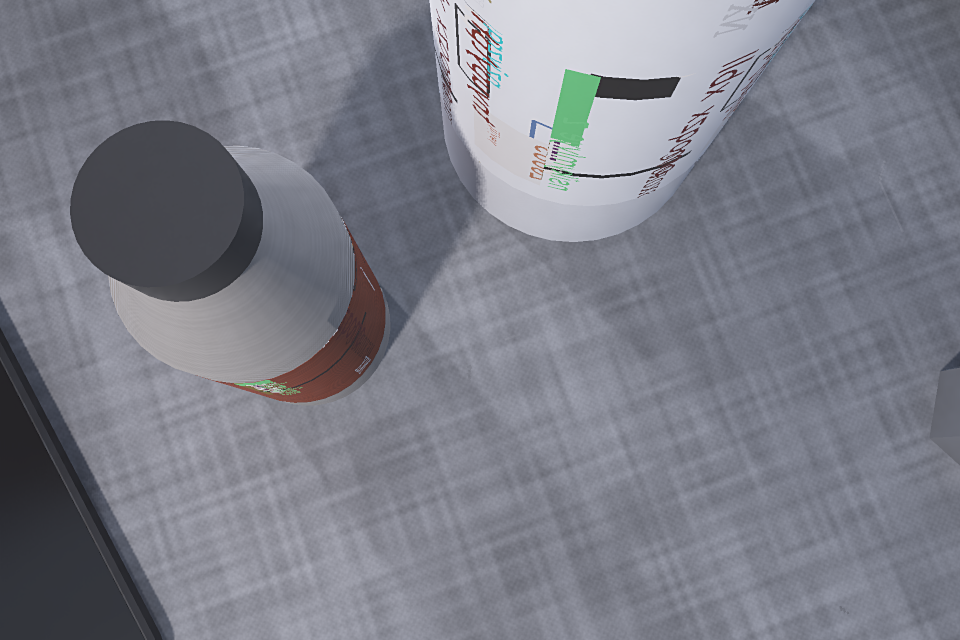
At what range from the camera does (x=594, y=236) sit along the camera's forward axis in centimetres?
27.3

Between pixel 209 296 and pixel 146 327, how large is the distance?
23 millimetres

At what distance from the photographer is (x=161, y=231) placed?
14.2cm

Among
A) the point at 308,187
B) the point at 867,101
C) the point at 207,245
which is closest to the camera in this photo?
the point at 207,245

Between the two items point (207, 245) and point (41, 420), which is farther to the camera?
point (41, 420)

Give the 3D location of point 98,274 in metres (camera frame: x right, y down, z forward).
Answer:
(-0.127, -0.015, 0.276)

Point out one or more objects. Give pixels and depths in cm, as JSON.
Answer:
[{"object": "bottle", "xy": [230, 263], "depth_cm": 14.6}]

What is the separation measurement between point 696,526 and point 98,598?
186 mm

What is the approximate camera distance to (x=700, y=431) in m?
0.267

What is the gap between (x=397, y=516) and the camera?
0.862ft

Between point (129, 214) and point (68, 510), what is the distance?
152mm

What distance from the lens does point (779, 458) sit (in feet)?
0.873

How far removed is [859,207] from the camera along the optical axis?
0.280 metres

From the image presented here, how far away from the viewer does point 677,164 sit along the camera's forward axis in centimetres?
22.1

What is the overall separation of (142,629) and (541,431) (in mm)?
136

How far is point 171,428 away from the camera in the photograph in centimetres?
26.7

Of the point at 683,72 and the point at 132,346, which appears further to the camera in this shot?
the point at 132,346

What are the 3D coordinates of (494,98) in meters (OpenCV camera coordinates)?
(0.003, -0.051, 0.191)
